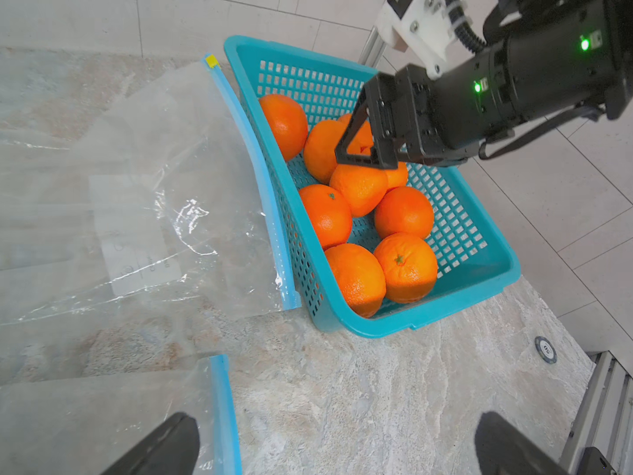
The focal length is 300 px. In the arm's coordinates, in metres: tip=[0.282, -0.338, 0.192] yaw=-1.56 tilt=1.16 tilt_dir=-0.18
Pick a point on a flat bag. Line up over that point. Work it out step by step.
Flat bag: pixel (63, 416)
Going straight down, the gripper lands at: (245, 460)
Gap right in the picture ≈ -0.126 m
Gap up in the picture ≈ 0.019 m
Picture right, in the arm's axes = (cos(yaw), sin(yaw)) = (cos(-1.56), sin(-1.56)) = (0.011, -1.000)
Picture up, in the arm's axes = (-sin(yaw), cos(yaw)) = (1.000, 0.011)
Move = gap right * picture right + gap up * picture up = -0.126 * (0.011, -1.000) + 0.019 * (1.000, 0.011) = (0.018, 0.126) m
Goal = tip + move = (0.282, -0.338) + (0.018, 0.126) = (0.300, -0.212) m
Length of the move = sqrt(0.018^2 + 0.126^2) = 0.127 m
Lined up to begin with (within 0.02 m)? 0.127 >= 0.02, so no
